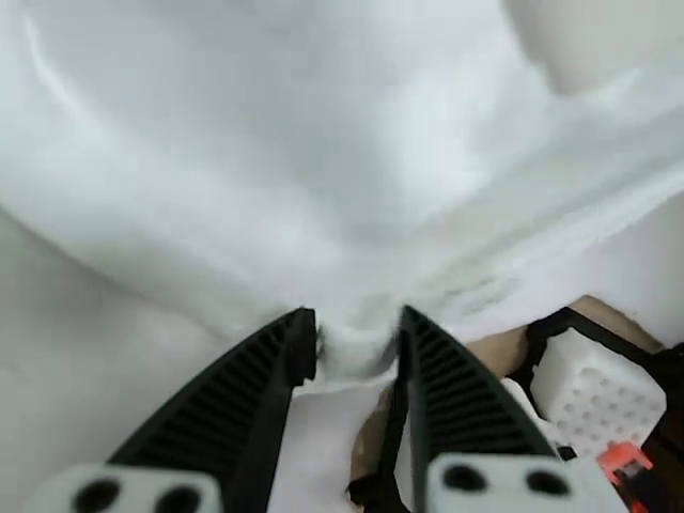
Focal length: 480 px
Looking at the surface at (586, 29) and the surface at (679, 491), the camera sits closer to the surface at (586, 29).
Taking depth into account, the surface at (320, 465) and the surface at (295, 172) are 4.7 inches apart.
Relative to the camera, the surface at (320, 465) sits at a depth of 7.7 inches.
The depth at the surface at (295, 172) is 5.7 inches.
Checking the surface at (26, 439) against the surface at (247, 375), the farther from the camera turns out to be the surface at (26, 439).
Relative to the camera, the surface at (307, 494) sits at a depth of 8.0 inches.
